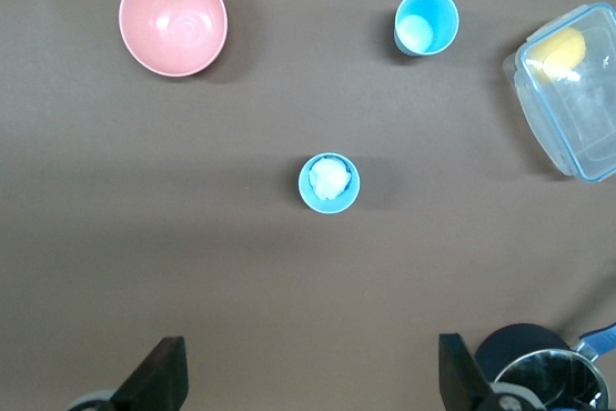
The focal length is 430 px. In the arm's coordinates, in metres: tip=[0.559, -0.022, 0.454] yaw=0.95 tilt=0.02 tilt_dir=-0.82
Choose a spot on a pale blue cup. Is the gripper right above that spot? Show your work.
Pale blue cup: at (329, 183)
Going straight down, the gripper lands at: (332, 183)
Gap right in the image: about -0.004 m
Gap up in the image: about -0.001 m
Image right, in the arm's axes = (cos(yaw), sin(yaw)) = (cos(0.95), sin(0.95)) = (0.582, 0.813)
Image up, in the arm's axes = (-sin(yaw), cos(yaw)) = (-0.813, 0.582)
Move = gap right * image right + gap up * image up = -0.004 * (0.582, 0.813) + (-0.001) * (-0.813, 0.582) = (-0.002, -0.004) m
Target = tip + move = (0.559, -0.022) + (-0.002, -0.004) = (0.557, -0.026) m
Distance to move = sqrt((-0.002)^2 + (-0.004)^2) = 0.004 m
Lined up (within 0.02 m)? 0.004 < 0.02, so yes
